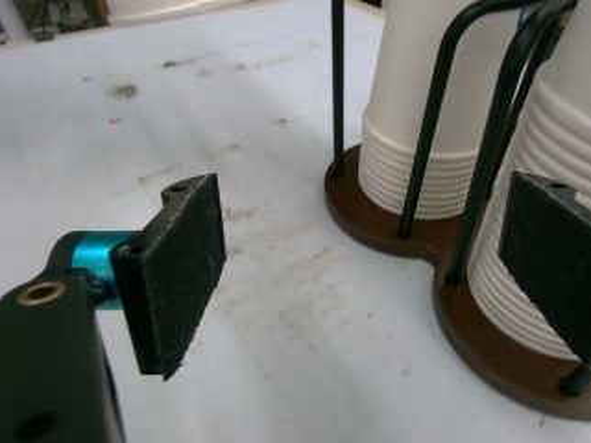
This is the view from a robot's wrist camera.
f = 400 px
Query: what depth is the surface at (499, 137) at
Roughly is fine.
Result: 13 centimetres
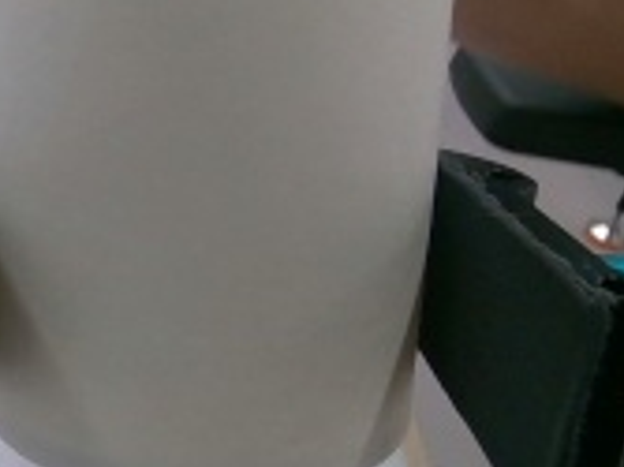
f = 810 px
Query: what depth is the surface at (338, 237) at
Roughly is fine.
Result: 9 centimetres
